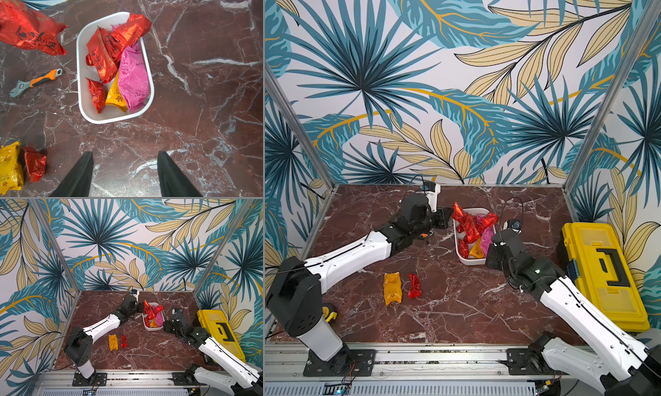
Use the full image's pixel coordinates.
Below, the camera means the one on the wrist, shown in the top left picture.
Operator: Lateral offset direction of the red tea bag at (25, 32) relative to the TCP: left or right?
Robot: left
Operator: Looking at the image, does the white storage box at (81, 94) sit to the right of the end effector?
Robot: no
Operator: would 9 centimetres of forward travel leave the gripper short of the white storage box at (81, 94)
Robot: yes
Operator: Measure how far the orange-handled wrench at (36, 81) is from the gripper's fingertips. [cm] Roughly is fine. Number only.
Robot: 41
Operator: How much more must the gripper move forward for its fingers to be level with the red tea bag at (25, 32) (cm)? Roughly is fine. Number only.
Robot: 10
